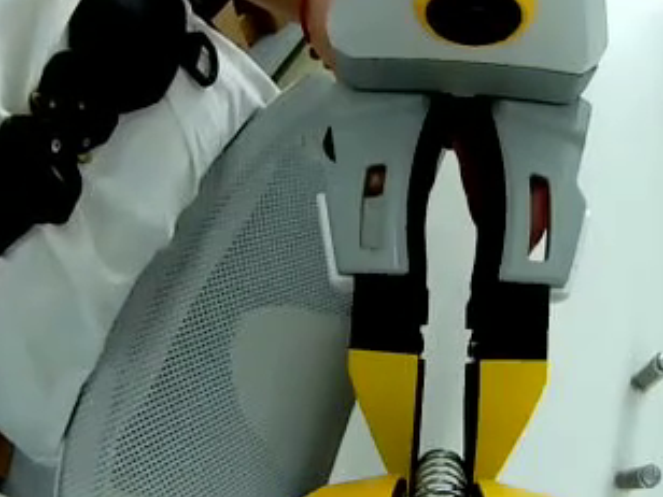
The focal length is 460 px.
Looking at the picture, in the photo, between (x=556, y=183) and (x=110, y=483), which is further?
(x=110, y=483)

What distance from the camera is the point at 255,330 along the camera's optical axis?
33.1 centimetres

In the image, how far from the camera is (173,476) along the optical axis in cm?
25.9

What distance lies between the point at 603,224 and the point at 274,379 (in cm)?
30.0

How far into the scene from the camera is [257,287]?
1.098 ft

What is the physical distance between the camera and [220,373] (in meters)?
0.310

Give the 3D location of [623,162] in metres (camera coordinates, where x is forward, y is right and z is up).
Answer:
(0.366, 0.273, 0.086)

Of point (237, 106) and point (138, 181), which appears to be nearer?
point (138, 181)

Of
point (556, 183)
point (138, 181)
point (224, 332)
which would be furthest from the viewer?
point (224, 332)

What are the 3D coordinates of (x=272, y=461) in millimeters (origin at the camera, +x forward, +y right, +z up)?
(317, -50, -158)

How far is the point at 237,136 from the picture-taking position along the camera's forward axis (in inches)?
12.57

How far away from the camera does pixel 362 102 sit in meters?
0.140

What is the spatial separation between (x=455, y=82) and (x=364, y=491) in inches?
4.47

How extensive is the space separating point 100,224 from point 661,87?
0.551 m

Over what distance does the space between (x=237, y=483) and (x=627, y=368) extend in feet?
0.973

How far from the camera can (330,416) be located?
35.6 cm

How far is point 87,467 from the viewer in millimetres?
222

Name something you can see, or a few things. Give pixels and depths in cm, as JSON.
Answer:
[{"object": "pins", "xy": [651, 368], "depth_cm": 23.3}]
